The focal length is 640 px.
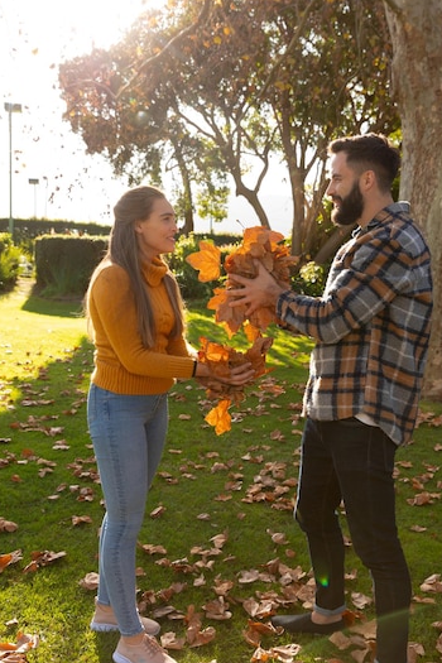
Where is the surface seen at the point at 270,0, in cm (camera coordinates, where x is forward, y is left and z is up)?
(1586, -123, 811)

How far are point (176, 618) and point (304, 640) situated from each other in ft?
2.56

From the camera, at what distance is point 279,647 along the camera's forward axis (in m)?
3.48

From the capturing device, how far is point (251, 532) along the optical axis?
493cm

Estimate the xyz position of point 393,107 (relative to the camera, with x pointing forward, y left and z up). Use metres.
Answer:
(18.64, -5.02, 6.49)

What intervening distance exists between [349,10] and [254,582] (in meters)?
17.7

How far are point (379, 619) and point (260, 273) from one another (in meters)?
1.72

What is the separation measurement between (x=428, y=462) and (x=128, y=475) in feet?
14.8

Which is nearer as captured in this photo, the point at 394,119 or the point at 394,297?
the point at 394,297

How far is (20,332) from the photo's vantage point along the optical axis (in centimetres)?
1314

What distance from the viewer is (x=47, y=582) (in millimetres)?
4147

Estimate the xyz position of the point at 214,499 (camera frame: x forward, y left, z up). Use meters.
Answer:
(5.61, 0.06, -1.49)

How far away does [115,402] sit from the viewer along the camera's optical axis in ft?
10.1

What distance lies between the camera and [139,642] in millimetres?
3235

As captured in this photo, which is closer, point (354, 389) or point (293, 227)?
point (354, 389)

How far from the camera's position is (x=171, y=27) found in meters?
21.0

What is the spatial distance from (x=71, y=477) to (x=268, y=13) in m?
15.6

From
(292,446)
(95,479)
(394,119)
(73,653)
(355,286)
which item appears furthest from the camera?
(394,119)

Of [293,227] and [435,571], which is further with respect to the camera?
[293,227]

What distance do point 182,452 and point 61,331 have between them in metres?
7.44

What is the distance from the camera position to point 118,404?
3085mm

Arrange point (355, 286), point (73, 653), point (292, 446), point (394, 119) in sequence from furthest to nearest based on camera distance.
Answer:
point (394, 119) → point (292, 446) → point (73, 653) → point (355, 286)

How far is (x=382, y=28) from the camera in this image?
50.7ft
